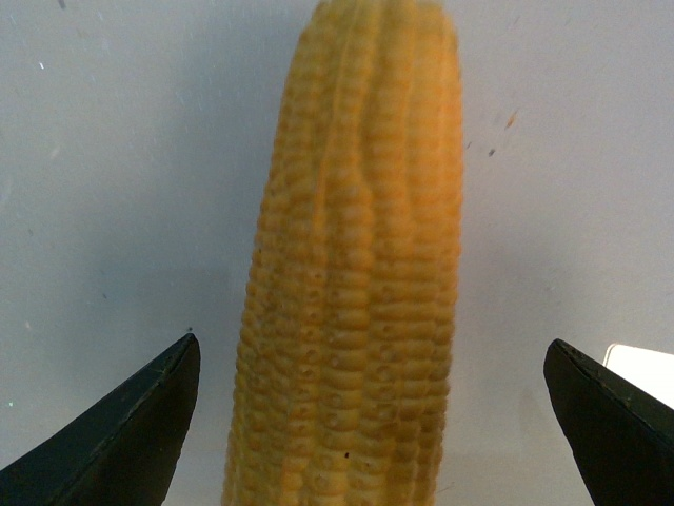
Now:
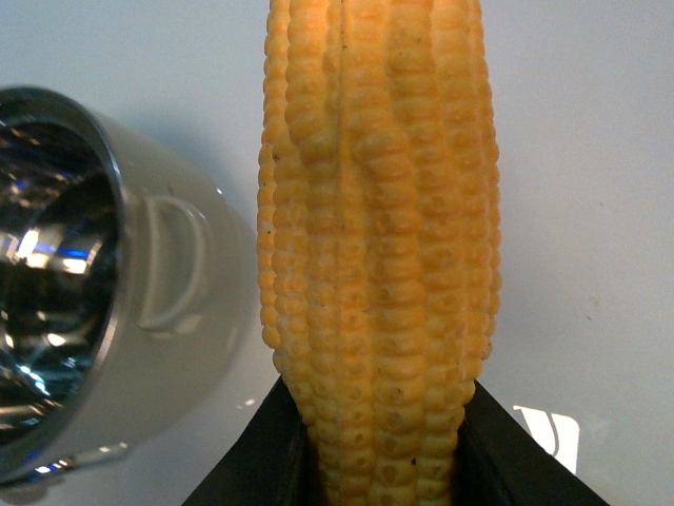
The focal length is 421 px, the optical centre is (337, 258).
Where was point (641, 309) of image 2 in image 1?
[583, 138]
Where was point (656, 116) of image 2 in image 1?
out of view
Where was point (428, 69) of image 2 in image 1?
moved
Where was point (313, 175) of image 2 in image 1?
moved
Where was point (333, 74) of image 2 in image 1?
moved
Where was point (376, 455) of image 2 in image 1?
moved
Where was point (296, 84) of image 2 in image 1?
moved
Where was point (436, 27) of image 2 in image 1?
moved
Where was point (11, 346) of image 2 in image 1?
out of view
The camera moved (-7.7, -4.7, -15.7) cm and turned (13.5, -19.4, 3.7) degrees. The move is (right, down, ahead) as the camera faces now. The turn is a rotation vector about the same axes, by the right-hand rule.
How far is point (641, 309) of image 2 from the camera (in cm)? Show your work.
Same point in image 1: (583, 138)
Lens distortion: small
Without the rotation = (583, 138) rotated by (-13.5, 19.4, -3.7) degrees = (802, 196)
Disparity in x = 802 − 641 = 161 px
Pixels from centre = 802 − 337 = 465 px
Depth = (focal length × move right − pixels from centre × move ahead) ÷ disparity = (421 × (-7.7) − 465 × (-15.7)) ÷ 161 = (-3241.7 − (-7300.5)) ÷ 161 = 4058.8 ÷ 161 = 25.2 cm
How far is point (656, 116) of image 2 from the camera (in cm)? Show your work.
Same point in image 1: out of view, so can't triangulate
Depth by eye ≈ 27.6 cm
